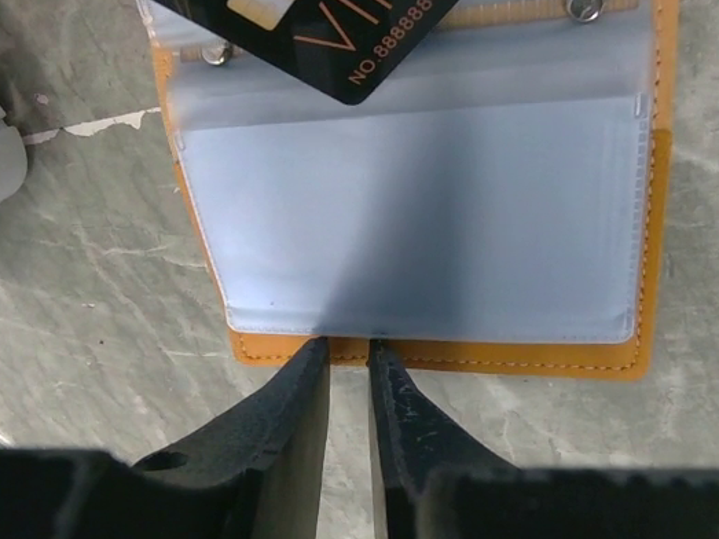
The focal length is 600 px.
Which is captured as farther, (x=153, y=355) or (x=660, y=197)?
(x=153, y=355)

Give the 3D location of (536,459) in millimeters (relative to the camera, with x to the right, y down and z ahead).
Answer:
(47, 51, 156)

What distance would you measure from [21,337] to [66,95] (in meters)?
0.087

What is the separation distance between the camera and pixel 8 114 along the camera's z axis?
15.3 centimetres

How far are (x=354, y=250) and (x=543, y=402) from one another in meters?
0.063

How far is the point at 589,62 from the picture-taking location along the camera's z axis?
10.0cm

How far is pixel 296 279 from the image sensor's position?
136 mm

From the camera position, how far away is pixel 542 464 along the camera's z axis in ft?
0.511

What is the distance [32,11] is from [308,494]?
12.3 centimetres

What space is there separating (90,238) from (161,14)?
0.072 m

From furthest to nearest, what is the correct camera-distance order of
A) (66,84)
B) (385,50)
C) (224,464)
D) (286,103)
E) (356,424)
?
(356,424) → (66,84) → (286,103) → (385,50) → (224,464)

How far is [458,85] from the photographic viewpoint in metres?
0.106

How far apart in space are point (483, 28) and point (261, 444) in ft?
0.259

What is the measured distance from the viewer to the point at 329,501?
0.608 feet

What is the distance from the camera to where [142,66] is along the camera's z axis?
5.38 inches

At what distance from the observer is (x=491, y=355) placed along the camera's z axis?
138 mm

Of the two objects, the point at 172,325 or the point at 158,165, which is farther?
the point at 172,325

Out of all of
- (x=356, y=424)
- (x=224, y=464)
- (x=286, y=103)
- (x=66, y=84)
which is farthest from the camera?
(x=356, y=424)

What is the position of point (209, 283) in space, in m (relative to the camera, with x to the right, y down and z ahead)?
(-0.040, 0.004, 0.159)

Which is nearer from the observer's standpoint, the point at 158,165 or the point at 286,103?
the point at 286,103

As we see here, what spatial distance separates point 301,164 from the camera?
0.121m

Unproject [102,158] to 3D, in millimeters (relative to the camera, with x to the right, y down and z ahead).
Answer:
(-64, -28, 151)
